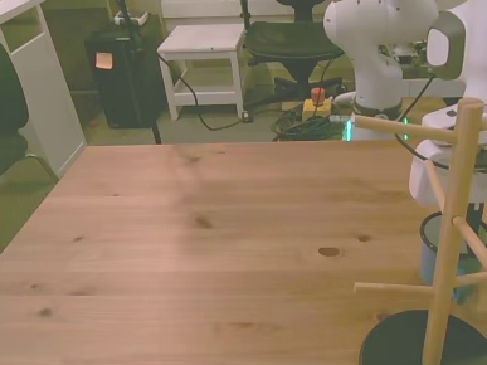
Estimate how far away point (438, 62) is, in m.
0.607
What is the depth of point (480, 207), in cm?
60.8
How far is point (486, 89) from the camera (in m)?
0.543
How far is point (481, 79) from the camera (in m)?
0.547
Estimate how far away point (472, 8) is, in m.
0.555
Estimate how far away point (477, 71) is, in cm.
54.9
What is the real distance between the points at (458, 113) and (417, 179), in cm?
8.9
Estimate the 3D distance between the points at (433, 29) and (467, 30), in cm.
6.4
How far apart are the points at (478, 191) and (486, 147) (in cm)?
5.4
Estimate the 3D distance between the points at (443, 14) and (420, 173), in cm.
20.4
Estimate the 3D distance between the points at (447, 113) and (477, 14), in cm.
11.3
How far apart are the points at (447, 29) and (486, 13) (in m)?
0.064
